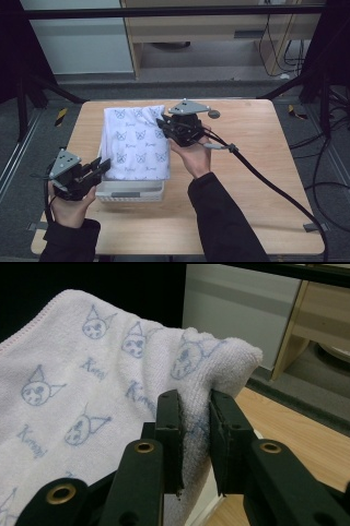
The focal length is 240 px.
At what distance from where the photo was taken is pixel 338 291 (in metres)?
1.07

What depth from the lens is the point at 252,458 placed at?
69mm

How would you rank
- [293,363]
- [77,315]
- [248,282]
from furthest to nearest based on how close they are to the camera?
[293,363] > [248,282] > [77,315]

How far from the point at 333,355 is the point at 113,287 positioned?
1.58m

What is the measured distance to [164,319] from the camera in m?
1.39

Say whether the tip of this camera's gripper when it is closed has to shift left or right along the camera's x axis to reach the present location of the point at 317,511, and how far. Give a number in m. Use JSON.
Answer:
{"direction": "right", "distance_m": 0.021}

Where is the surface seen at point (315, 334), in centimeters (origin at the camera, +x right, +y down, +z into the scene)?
(72.6, -31.4, 122.4)

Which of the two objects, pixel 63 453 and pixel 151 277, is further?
pixel 151 277

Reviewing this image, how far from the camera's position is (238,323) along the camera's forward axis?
4.678ft

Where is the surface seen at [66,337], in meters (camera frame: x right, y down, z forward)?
(-0.076, -0.040, 0.165)

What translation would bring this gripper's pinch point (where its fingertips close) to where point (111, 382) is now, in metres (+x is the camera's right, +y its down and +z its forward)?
(-0.045, -0.014, 0.025)

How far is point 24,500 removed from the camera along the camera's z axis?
0.10 m

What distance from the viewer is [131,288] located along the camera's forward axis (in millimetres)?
1120

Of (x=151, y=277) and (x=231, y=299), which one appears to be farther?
(x=231, y=299)

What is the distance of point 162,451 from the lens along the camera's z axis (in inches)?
2.68

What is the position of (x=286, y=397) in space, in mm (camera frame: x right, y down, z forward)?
(659, 16, 1413)

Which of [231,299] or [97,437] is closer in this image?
[97,437]

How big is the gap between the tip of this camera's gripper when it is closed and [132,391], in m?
0.03

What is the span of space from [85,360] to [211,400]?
100mm

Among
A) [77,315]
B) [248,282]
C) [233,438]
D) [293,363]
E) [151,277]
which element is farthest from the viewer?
[293,363]

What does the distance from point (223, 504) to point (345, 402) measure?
1.40 m

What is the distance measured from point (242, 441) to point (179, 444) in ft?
0.07

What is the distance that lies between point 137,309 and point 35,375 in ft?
3.76

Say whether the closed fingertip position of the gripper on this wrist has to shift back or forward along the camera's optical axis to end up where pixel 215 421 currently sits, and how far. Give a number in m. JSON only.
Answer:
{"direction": "back", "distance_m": 0.028}

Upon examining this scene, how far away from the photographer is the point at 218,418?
0.274ft

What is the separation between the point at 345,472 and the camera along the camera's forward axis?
351mm
